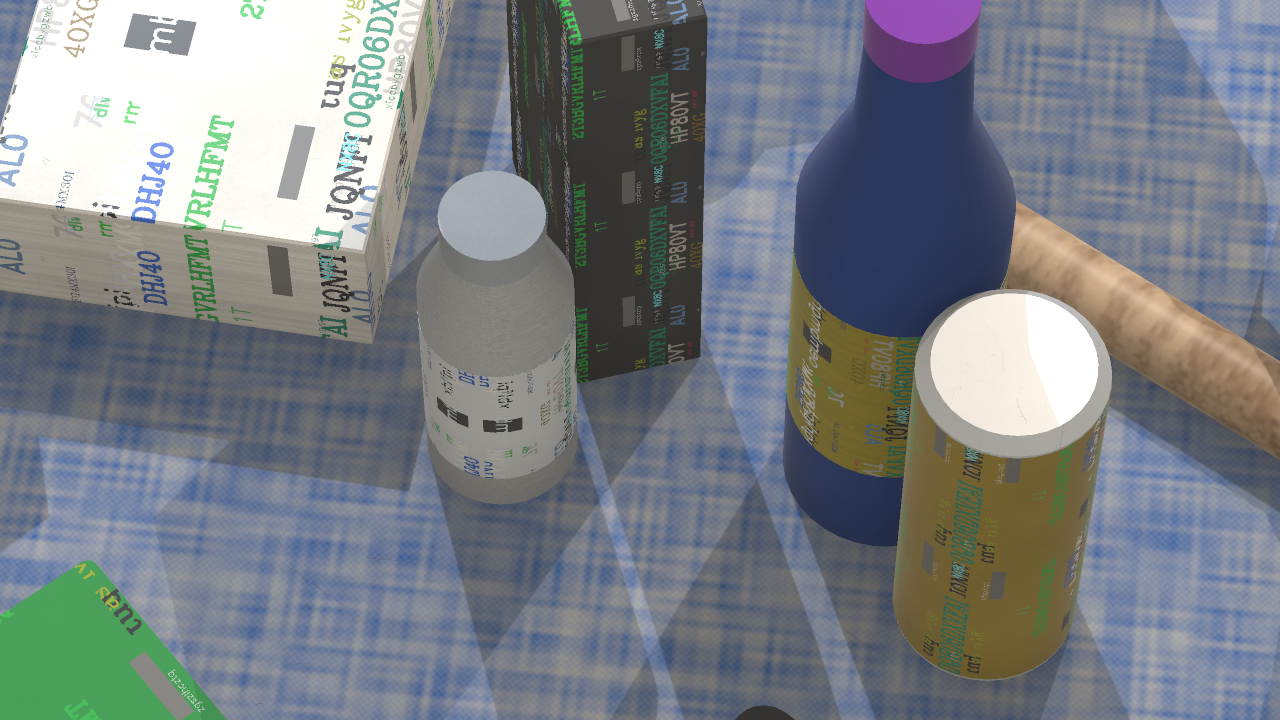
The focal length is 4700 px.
**what is distance of the box at (617, 166) to the camera
A: 0.3 m
B: 1.3 m
C: 2.6 m
D: 0.7 m**
B

**what is distance of the bottle at (497, 343) to the camera
A: 4.7 m
B: 2.5 m
C: 8.9 m
D: 1.3 m**
D

**what is distance of the point at (620, 230) to the camera
A: 1.3 m
B: 2.8 m**
A

**what is distance of the can at (999, 482) to the camera
A: 0.9 m
B: 1.3 m
C: 0.6 m**
B

**what is distance of the point at (215, 126) to the camera
A: 1.4 m
B: 0.6 m
C: 3.1 m
D: 0.3 m**
A

**what is distance of the point at (517, 367) to the camera
A: 1.3 m
B: 0.6 m
C: 2.0 m
D: 0.9 m**
A

**Tell me the distance from the viewpoint to the point at (167, 249).
A: 2.2 m
B: 1.4 m**
B

**Estimate depth: the point at (375, 41).
A: 1.4 m
B: 0.7 m**
A

